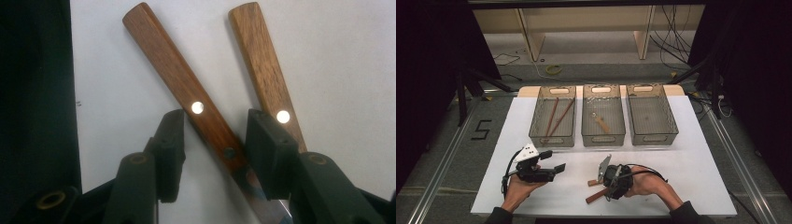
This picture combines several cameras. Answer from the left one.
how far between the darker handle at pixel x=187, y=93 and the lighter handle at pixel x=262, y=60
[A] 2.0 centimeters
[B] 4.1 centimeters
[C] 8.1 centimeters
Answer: B
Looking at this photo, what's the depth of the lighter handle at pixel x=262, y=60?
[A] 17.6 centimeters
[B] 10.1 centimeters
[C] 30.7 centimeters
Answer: B
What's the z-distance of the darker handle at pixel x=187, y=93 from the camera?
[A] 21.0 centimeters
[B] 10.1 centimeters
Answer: B
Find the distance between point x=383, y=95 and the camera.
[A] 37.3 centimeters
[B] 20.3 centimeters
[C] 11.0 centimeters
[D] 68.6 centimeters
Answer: C
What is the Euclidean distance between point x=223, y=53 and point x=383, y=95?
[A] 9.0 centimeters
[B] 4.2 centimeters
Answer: A
